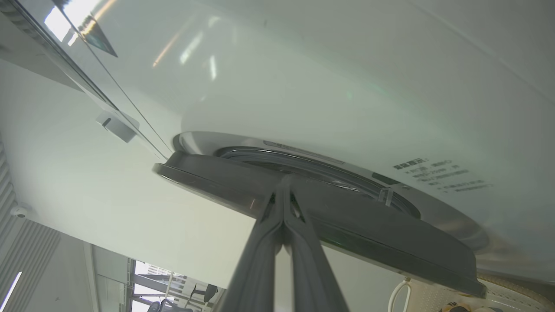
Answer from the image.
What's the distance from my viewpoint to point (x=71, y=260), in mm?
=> approximately 2036 mm
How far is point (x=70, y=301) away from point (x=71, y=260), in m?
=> approximately 0.431 m
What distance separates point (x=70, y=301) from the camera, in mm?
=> approximately 2030 mm
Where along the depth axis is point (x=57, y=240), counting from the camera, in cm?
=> approximately 188.9 cm
